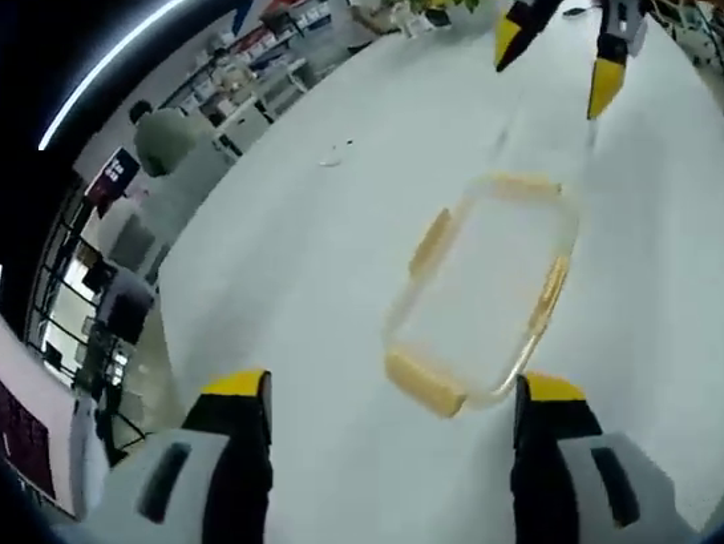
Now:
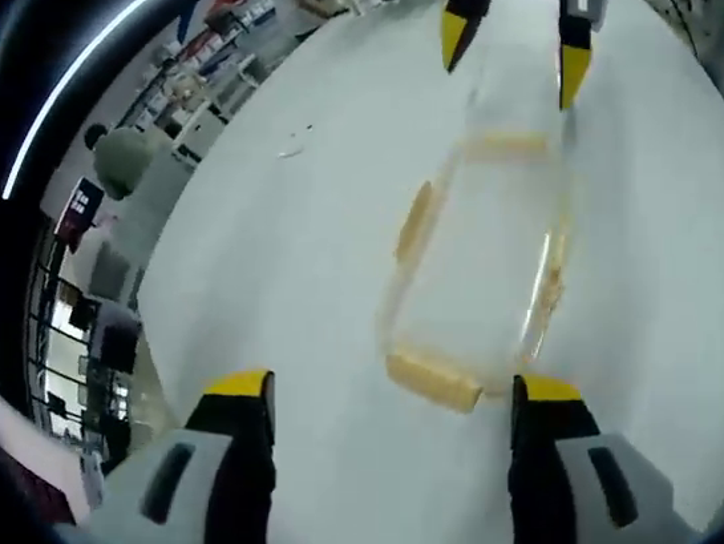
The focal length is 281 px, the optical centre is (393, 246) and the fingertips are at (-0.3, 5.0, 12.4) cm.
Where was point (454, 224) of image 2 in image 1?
[466, 249]
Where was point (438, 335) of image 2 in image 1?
[436, 345]
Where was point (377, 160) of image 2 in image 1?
[407, 182]
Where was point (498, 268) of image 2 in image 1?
[498, 293]
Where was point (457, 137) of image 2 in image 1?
[480, 175]
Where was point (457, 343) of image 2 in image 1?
[451, 354]
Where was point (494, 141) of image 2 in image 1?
[513, 182]
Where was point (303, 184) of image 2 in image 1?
[337, 194]
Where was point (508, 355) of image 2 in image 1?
[494, 369]
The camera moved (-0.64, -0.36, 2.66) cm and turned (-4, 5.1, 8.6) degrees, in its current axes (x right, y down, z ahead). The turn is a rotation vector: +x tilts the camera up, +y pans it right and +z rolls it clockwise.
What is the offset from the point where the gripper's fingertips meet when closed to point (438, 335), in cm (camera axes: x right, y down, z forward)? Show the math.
In image 1: (436, 345)
Lens distortion: too large to triangulate
Depth by eye ≈ 17.6 cm
Right of the camera ≈ 2.9 cm
Down from the camera ≈ 5.8 cm
Offset = (right, down, depth) - fingertips = (2.9, 5.8, 17.6) - (-0.3, 5.0, 12.4) = (3.2, 0.8, 5.2) cm
Between the fingers? no
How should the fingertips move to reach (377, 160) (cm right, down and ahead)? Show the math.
In image 1: (407, 182)
Lens distortion: small
Without the rotation = (407, 182) rotated by (4, -5.1, -8.6) degrees = (371, 161)
Shift in x = 371 - 377 = -6 px, too small to triangulate
Depth by eye ≈ 28.0 cm
Right of the camera ≈ -1.6 cm
Down from the camera ≈ -8.9 cm
Offset = (right, down, depth) - fingertips = (-1.6, -8.9, 28.0) - (-0.3, 5.0, 12.4) = (-1.3, -13.9, 15.6) cm
Between the fingers? no
